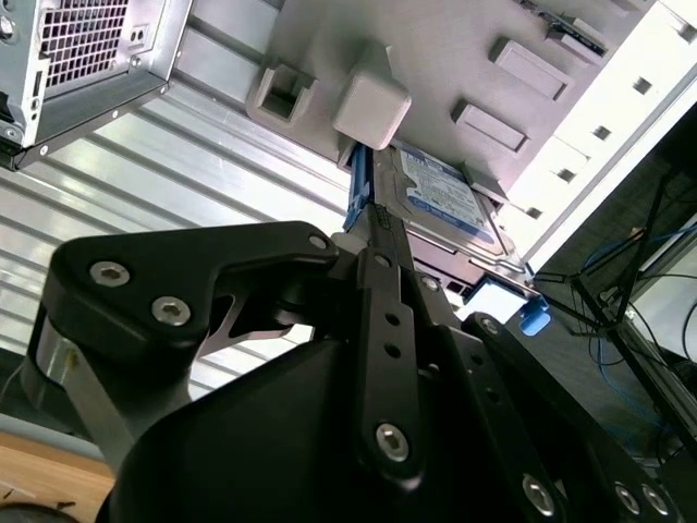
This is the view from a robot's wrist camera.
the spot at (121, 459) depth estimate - 6.6 cm
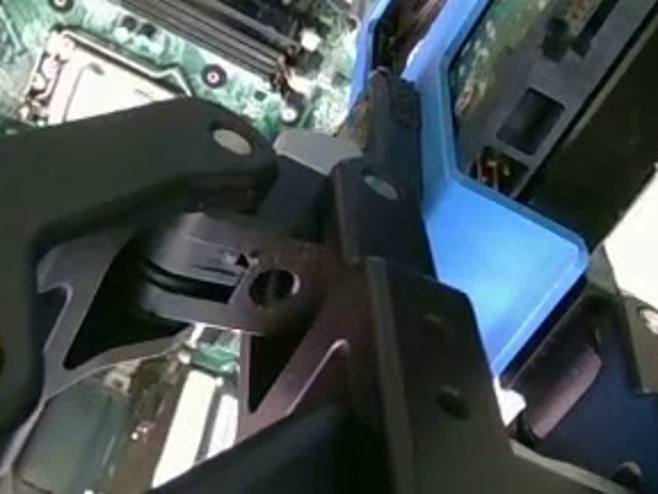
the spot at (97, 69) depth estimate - 42.7 cm
